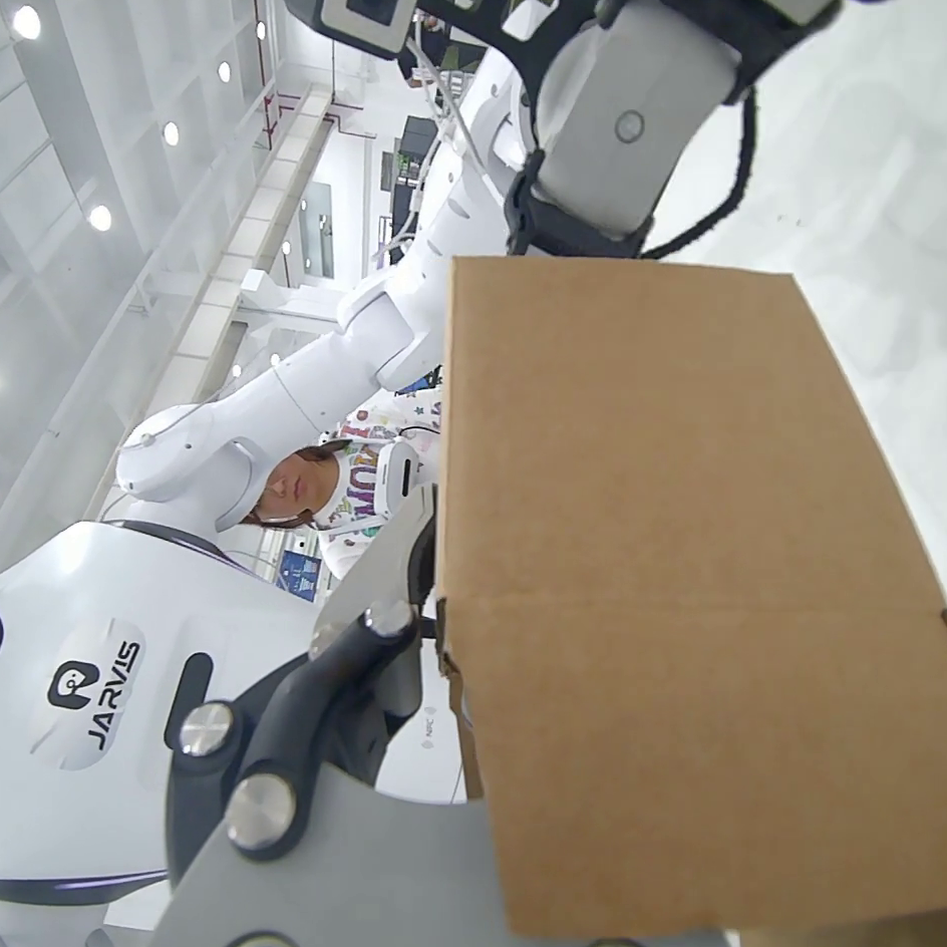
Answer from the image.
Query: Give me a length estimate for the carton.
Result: Looks like 11.2 cm.
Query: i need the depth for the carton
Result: Roughly 6.6 cm.
